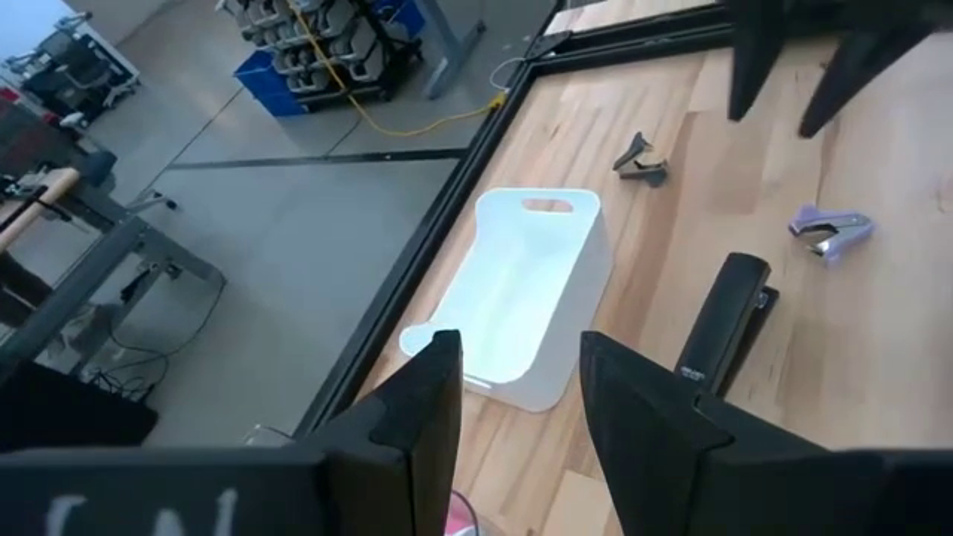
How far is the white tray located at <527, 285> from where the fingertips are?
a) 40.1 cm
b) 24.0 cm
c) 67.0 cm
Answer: a
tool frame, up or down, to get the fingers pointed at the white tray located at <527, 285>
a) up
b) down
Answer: b
